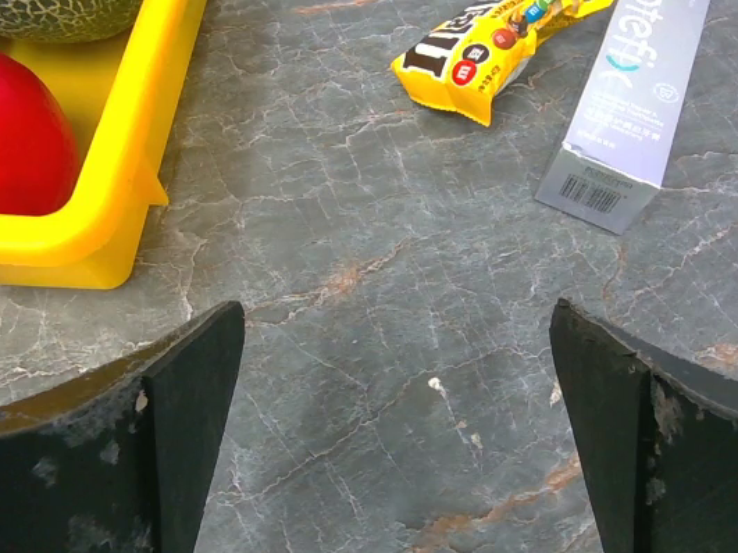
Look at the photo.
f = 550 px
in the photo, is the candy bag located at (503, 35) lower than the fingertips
No.

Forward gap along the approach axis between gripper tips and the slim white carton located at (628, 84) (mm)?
130 millimeters.

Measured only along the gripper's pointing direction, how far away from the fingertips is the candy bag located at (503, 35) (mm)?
157 millimeters.

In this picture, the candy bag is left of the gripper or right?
Right.

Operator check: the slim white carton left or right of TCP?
Right.

